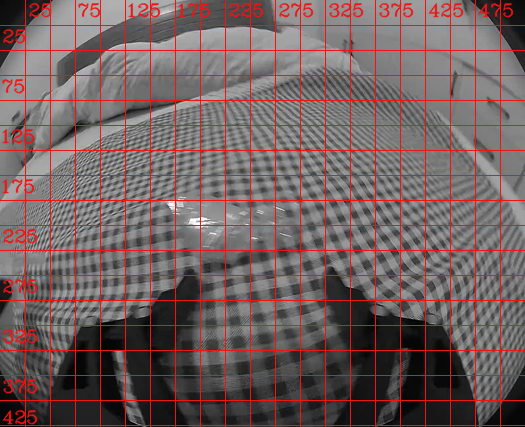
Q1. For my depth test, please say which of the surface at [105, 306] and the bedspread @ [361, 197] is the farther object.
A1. The bedspread @ [361, 197]

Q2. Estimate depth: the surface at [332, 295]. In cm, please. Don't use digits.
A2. Ten centimetres

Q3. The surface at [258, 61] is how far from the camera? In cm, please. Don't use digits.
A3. Thirty-six centimetres

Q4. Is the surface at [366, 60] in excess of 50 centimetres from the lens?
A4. Yes

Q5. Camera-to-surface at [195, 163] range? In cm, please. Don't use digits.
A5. Twenty-one centimetres

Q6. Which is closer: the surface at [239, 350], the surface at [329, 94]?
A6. The surface at [239, 350]

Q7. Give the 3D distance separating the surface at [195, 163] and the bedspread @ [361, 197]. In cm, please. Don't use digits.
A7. Seventeen centimetres

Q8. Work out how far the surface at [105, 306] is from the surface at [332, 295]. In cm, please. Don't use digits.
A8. Fifteen centimetres

